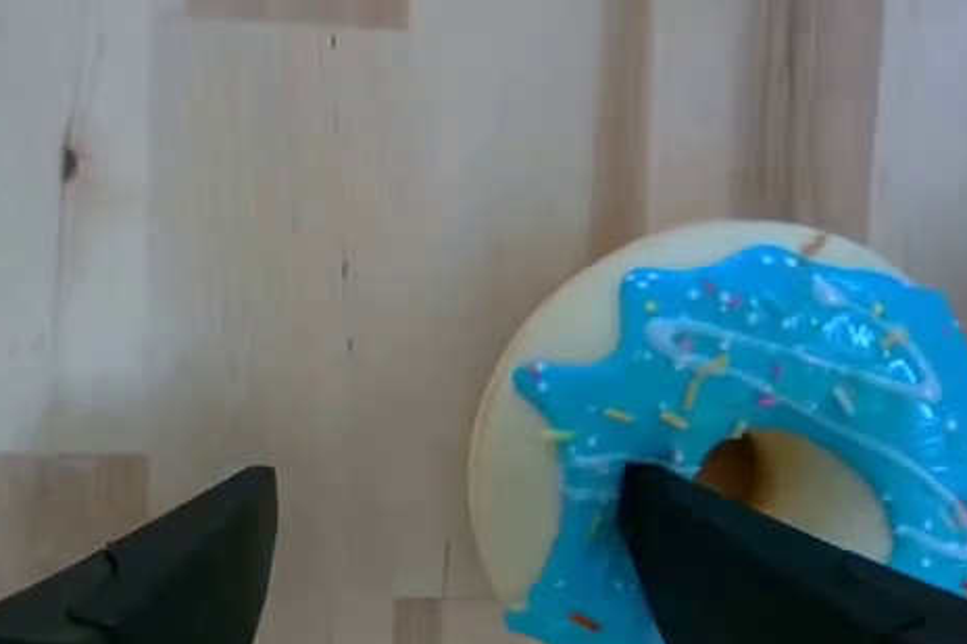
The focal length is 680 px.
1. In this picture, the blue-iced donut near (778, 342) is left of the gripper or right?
Right, I think.
